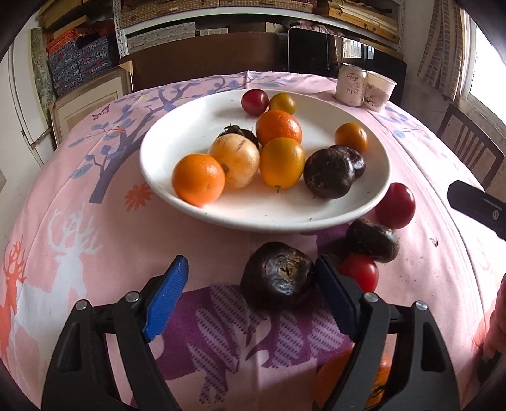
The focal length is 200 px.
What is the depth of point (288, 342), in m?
0.09
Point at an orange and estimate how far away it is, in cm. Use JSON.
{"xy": [197, 176], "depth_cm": 11.5}
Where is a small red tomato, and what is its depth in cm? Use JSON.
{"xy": [255, 100], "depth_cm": 23.1}
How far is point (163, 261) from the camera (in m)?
0.13
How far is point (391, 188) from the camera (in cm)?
13.3
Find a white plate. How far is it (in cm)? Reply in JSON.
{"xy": [187, 130], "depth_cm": 21.3}
